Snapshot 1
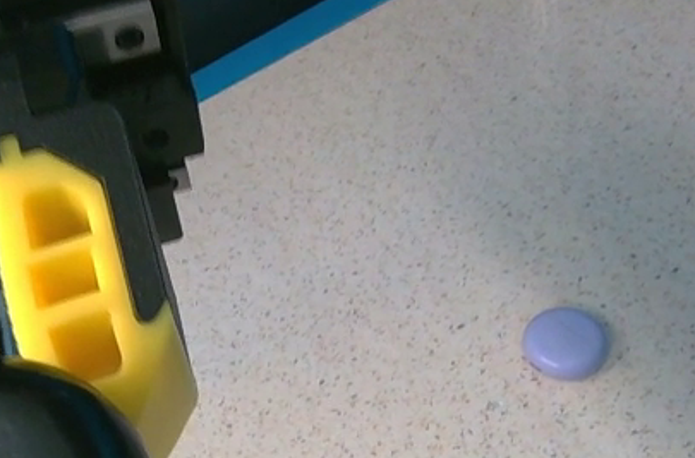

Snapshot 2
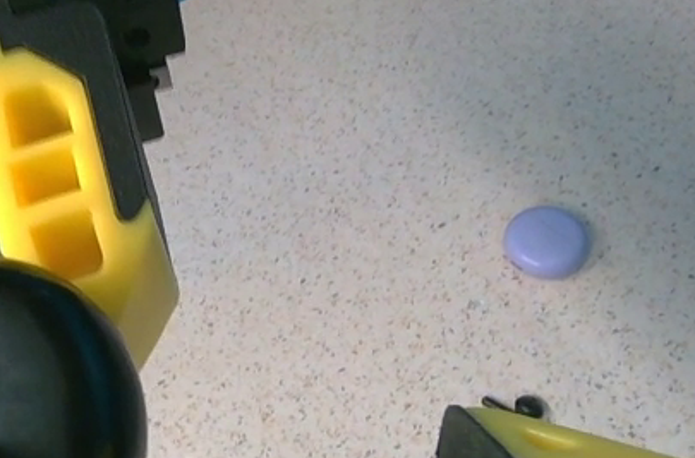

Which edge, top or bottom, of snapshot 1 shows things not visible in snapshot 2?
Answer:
top
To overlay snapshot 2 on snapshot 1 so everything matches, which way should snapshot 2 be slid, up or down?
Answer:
down
